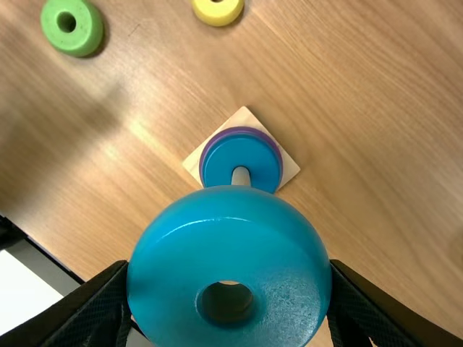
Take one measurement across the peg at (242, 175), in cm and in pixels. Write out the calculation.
True size ~ 1.4 cm
Endpoints: (232, 175), (249, 176)
Apparent size = sqrt((249 - 232)**2 + (176 - 175)**2) = 17 px
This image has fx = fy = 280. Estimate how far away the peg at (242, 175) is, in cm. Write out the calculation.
Depth = focal length * true size / apparent size = 280 * 1.4 / 17 = 23.1 cm
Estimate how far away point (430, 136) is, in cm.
28.2
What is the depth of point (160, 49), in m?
0.27
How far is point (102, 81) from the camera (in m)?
0.28
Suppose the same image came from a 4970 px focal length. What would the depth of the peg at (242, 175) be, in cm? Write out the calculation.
Depth = focal length * true size / apparent size = 4970 * 1.4 / 17 = 409.3 cm
